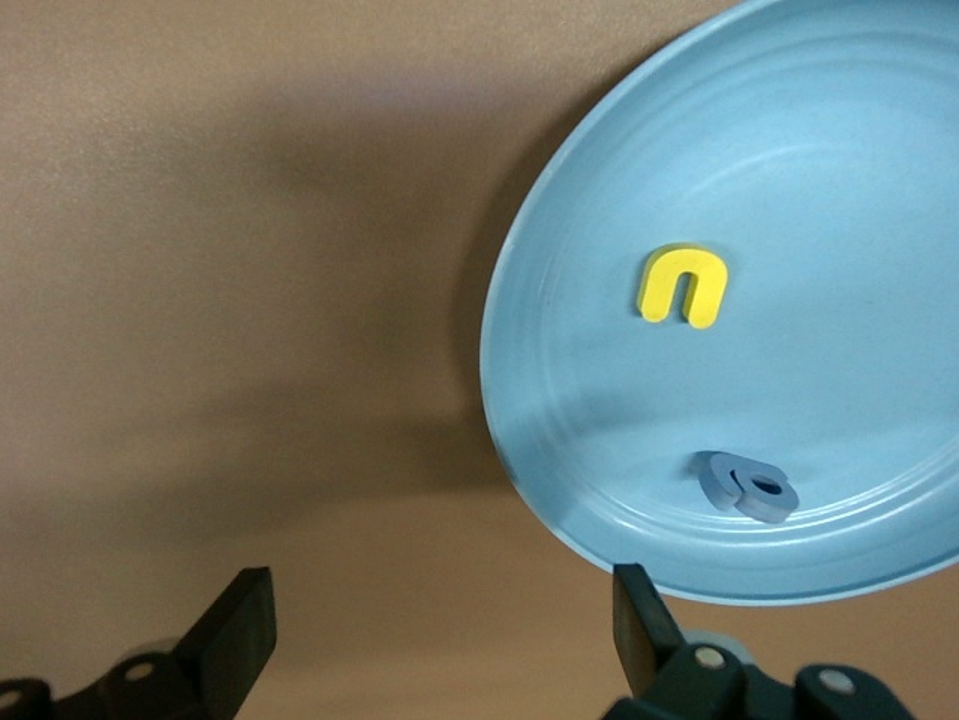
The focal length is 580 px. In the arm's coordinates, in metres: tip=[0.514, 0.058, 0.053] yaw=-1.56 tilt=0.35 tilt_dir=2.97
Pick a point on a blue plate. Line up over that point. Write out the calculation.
Blue plate: at (839, 180)
Spot straight below the gripper: (461, 455)
Error right in the picture ≈ 0.110 m
Error up in the picture ≈ 0.100 m
Picture right, in the arm's axes = (cos(yaw), sin(yaw)) = (cos(-1.56), sin(-1.56)) = (0.011, -1.000)
Picture up, in the arm's axes = (-sin(yaw), cos(yaw)) = (1.000, 0.011)
Move = error right × picture right + error up × picture up = 0.110 × (0.011, -1.000) + 0.100 × (1.000, 0.011) = (0.101, -0.109) m
Target = tip + move = (0.514, 0.058) + (0.101, -0.109) = (0.615, -0.051) m
Length of the move = √(0.101² + (-0.109)²) = 0.149 m
Lined up before the move (within 0.02 m)? 0.149 ≥ 0.02, so no
